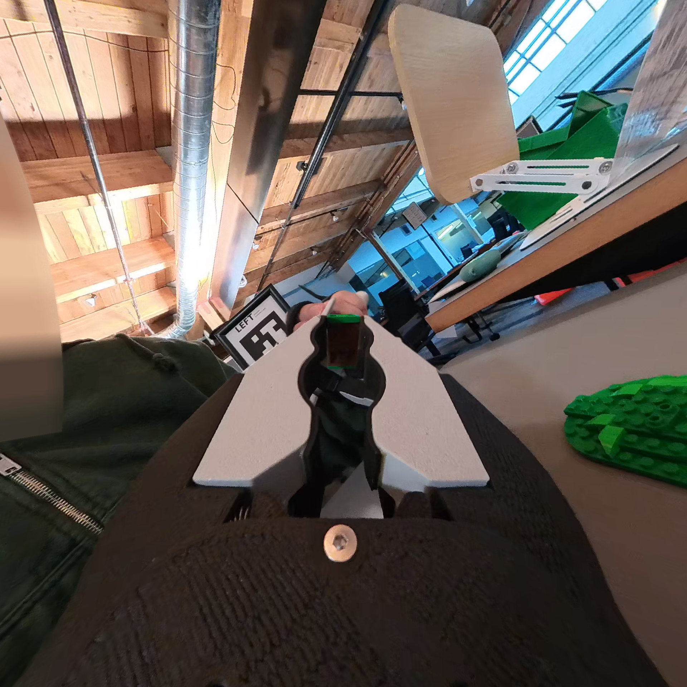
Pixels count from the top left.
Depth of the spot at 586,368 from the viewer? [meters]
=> approx. 0.216 meters
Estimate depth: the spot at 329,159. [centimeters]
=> approx. 467.3 centimeters
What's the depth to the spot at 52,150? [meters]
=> approx. 2.306 meters
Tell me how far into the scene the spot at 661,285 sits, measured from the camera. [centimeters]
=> approx. 24.4 centimeters
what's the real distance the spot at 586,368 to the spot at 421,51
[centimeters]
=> approx. 42.7 centimeters
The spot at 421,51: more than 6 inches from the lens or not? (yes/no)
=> yes
